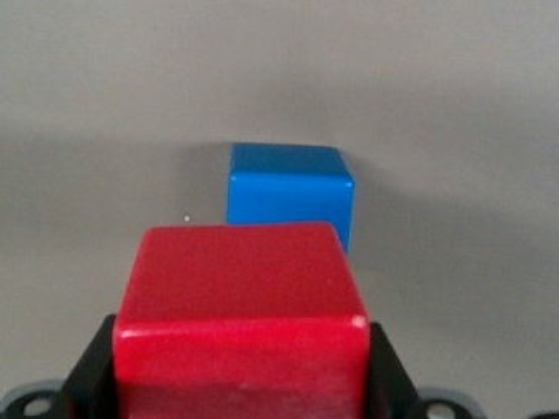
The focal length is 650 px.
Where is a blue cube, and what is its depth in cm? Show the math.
Pixel: (290, 188)
Endpoints: (227, 189), (353, 200)
Size in the image = √((353 − 227)² + (200 − 189)²) = 126 px
True size ≈ 5.0 cm
Depth = focal length × true size ÷ size in the image = 650 × 5.0 ÷ 126 = 25.8 cm
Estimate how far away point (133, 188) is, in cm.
30.0
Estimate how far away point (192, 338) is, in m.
0.124
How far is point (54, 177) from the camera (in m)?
0.297
